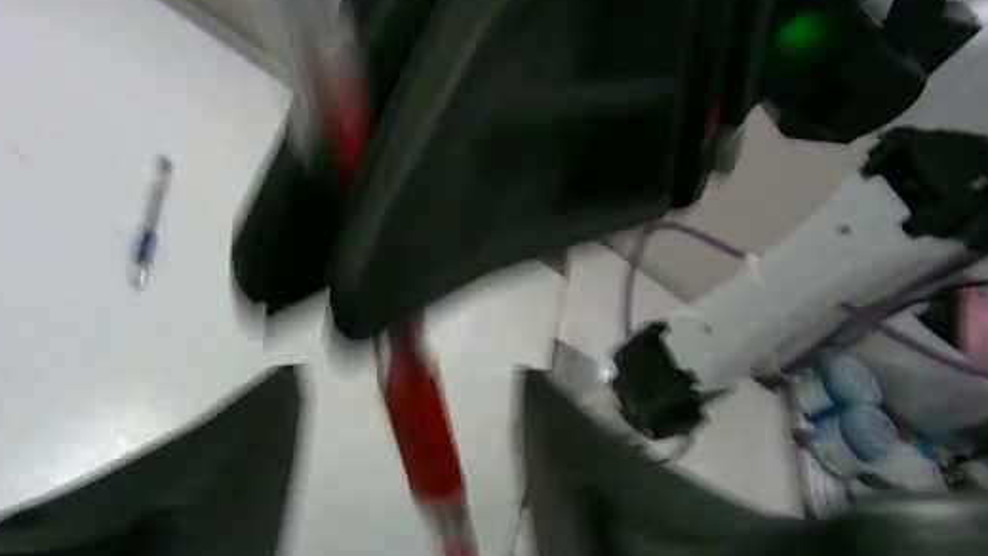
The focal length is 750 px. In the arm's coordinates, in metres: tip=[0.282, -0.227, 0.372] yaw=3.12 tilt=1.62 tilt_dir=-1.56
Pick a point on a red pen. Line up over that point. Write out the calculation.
Red pen: at (309, 25)
Spot straight below the gripper: (403, 384)
Offset right in the image ≈ -0.043 m
Offset up in the image ≈ -0.008 m, ignoring height (the point only appears above the landing spot because of the viewpoint)
Image right, in the arm's axes = (cos(yaw), sin(yaw)) = (cos(3.12), sin(3.12)) = (-1.000, 0.022)
Image up, in the arm's axes = (-sin(yaw), cos(yaw)) = (-0.022, -1.000)
Move = offset right · image right + offset up · image up = -0.043 · (-1.000, 0.022) + (-0.008) · (-0.022, -1.000) = (0.043, 0.007) m
Target = tip + move = (0.282, -0.227) + (0.043, 0.007) = (0.325, -0.220) m
Length of the move = √(0.043² + 0.007²) = 0.044 m
Already lined up (within 0.02 m)? 0.044 ≥ 0.02, so no
